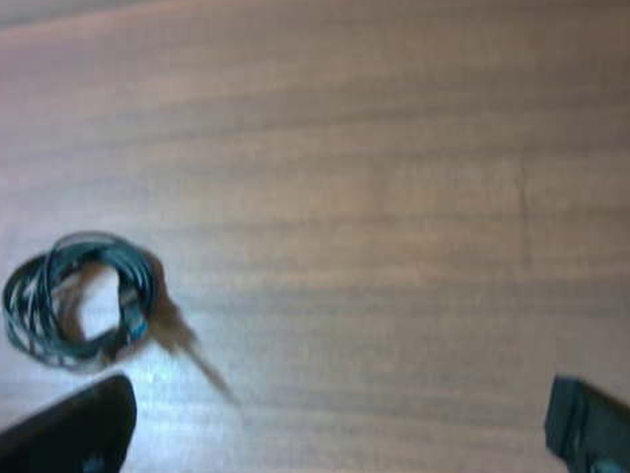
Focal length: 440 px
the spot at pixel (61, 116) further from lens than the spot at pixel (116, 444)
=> yes
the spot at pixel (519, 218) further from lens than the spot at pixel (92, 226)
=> no
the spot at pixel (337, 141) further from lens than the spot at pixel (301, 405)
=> yes
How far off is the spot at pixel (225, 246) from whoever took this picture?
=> ~35.1 centimetres
